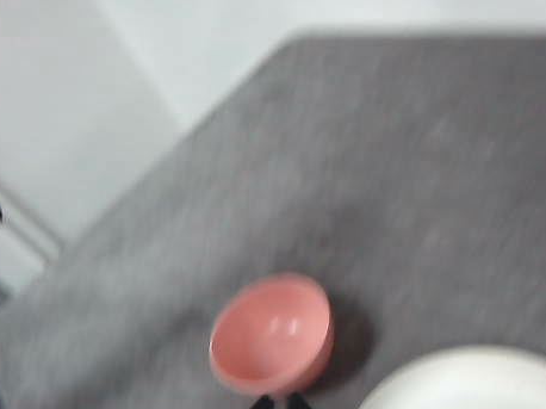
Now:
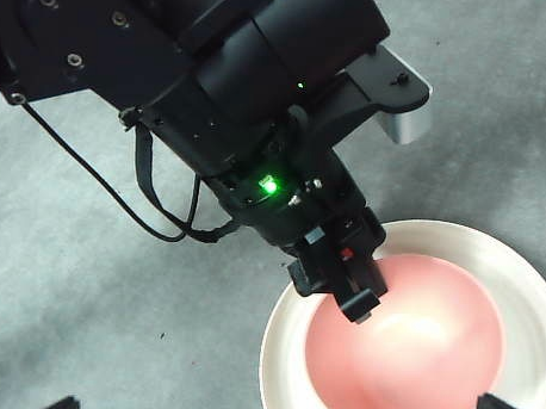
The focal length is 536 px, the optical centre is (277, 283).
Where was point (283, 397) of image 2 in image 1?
out of view
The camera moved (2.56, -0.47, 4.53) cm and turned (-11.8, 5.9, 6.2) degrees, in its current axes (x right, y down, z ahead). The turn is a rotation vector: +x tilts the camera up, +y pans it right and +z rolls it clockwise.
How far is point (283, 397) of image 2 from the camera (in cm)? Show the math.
Same point in image 1: out of view, so can't triangulate
Depth ≈ 38.4 cm
